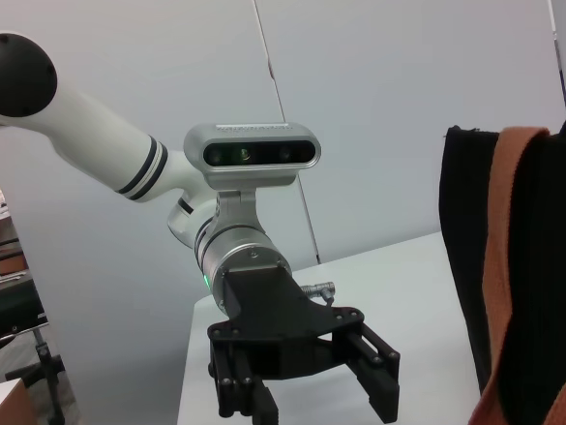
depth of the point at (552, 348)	266 millimetres
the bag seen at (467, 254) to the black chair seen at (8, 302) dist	2179 millimetres
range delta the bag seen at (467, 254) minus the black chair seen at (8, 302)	-1851 millimetres
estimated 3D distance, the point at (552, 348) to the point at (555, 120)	695 millimetres
